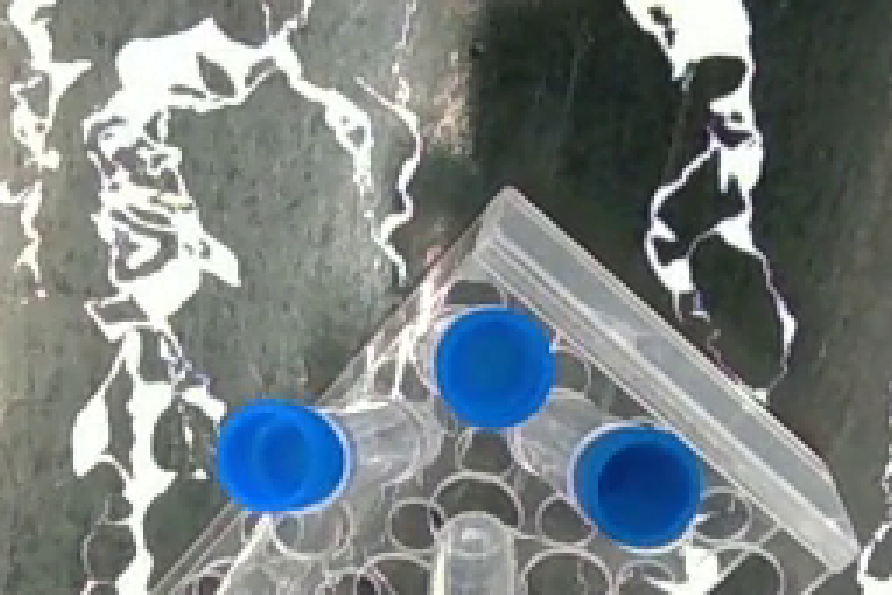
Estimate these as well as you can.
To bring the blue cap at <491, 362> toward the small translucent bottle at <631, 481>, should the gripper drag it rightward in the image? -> Yes.
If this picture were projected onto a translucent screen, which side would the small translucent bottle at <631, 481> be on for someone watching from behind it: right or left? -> Left.
